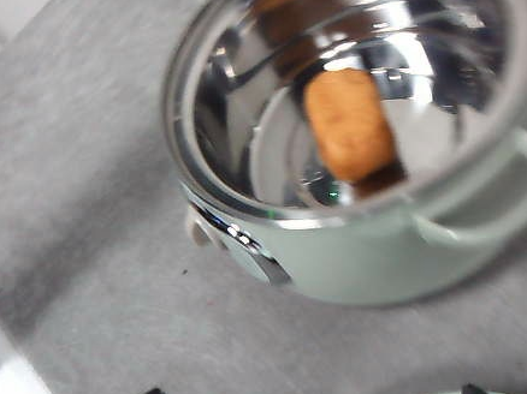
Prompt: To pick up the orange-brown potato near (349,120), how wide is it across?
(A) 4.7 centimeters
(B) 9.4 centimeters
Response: A

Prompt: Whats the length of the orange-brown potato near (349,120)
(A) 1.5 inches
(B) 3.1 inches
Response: B

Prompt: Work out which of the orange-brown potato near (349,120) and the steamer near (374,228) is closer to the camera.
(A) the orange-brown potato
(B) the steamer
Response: B

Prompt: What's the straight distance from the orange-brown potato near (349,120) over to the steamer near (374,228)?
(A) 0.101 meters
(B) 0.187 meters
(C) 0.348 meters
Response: A

